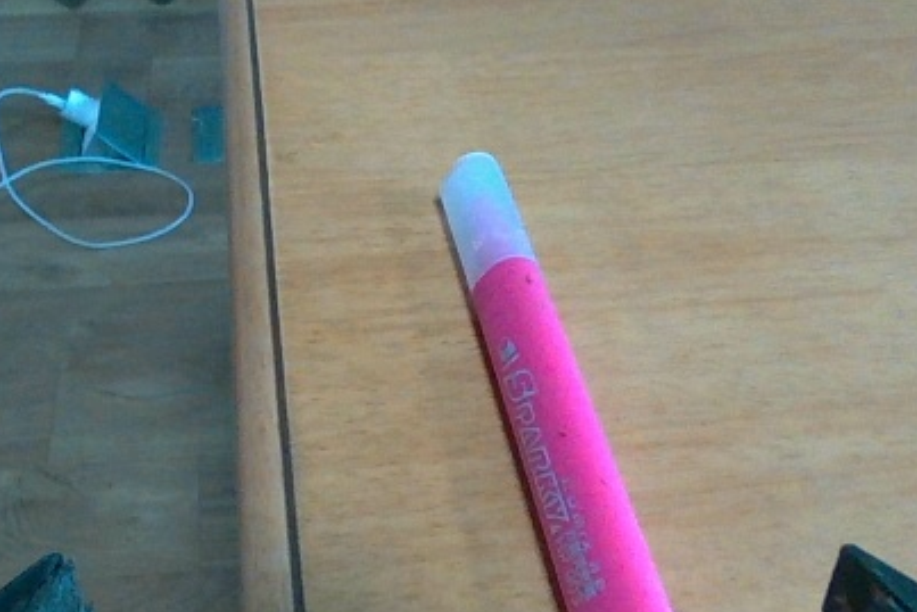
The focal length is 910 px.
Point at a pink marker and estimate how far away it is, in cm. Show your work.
Position in the image: (574, 476)
Opposite edges: (524, 480), (609, 448)
Span in pixels = √((609 - 524)² + (480 - 448)²) = 91 px
Actual span ≈ 1.6 cm
Depth = focal length × actual span / span in pixels = 910 × 1.6 / 91 = 16.0 cm
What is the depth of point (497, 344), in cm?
18.4
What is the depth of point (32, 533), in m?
0.771
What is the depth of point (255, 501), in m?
0.177
